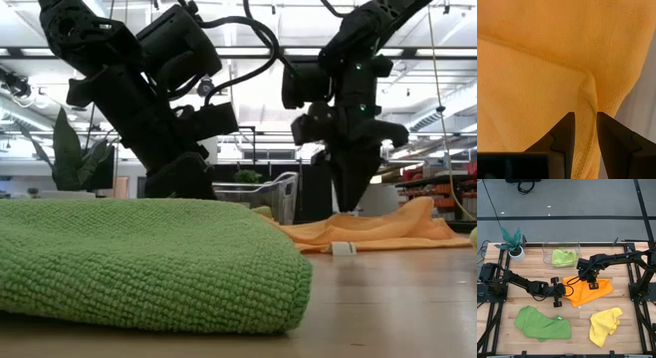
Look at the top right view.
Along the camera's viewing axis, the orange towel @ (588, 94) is 0.135 metres out.
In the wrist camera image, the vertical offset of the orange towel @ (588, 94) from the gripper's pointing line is 0.005 metres up.
